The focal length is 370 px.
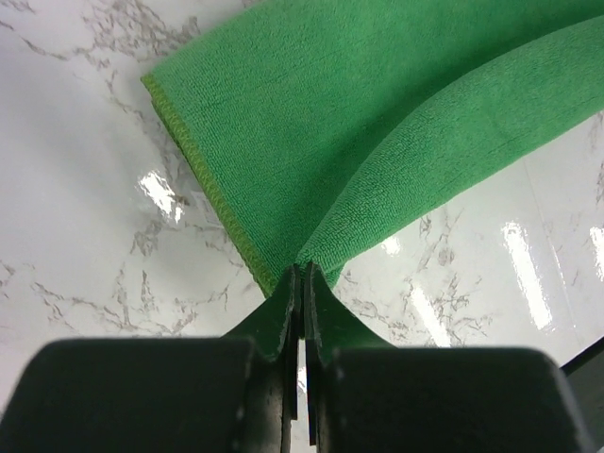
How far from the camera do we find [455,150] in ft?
0.557

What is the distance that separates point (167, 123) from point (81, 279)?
100 millimetres

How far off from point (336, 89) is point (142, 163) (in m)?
0.106

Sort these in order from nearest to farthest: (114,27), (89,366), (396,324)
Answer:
(89,366) < (114,27) < (396,324)

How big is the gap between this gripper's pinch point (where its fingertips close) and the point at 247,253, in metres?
0.032

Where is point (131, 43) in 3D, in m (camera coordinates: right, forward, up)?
(-0.084, 0.174, 0.088)

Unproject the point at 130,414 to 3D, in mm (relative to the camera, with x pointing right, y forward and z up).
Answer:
(-15, 30, -15)

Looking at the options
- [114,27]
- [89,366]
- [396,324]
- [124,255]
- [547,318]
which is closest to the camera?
[89,366]

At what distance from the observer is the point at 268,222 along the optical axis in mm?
174

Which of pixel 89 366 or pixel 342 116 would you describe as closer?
pixel 89 366

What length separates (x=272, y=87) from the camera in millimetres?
177

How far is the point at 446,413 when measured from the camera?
30mm

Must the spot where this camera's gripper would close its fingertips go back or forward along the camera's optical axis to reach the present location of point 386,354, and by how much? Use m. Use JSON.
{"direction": "back", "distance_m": 0.116}

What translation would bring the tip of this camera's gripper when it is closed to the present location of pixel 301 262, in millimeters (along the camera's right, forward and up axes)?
(-1, 2, 4)

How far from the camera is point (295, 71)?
0.179 metres

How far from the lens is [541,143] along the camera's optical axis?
0.178 metres

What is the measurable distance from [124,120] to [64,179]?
0.138 ft

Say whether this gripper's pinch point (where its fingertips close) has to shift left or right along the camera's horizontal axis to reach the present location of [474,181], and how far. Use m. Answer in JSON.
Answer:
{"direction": "right", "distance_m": 0.079}

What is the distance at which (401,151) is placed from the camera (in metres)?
0.168

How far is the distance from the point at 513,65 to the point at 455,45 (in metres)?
0.035

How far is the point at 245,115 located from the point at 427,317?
19.0 cm

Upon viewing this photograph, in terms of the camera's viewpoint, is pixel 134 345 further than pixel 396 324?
No

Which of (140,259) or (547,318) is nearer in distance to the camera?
(140,259)

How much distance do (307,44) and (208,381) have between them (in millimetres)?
179

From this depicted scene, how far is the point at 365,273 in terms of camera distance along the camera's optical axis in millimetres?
243

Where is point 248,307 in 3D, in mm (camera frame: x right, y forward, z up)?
(-36, 228, -49)

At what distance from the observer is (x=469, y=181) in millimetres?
171
